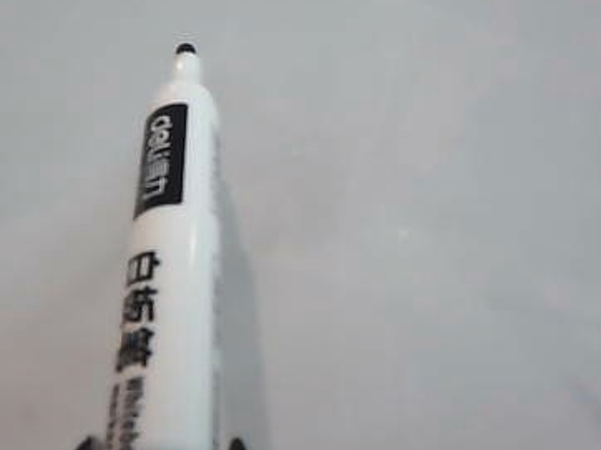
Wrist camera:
Distance of pixel (x=565, y=447) from the lens?
223 mm.

So how far away from us is pixel (x=278, y=236) in this picture?
238 mm.

What is the direct line distance between pixel (x=151, y=308) and pixel (x=565, y=447)?
156 mm.

Camera-to-pixel (x=70, y=27) range?
250 mm.

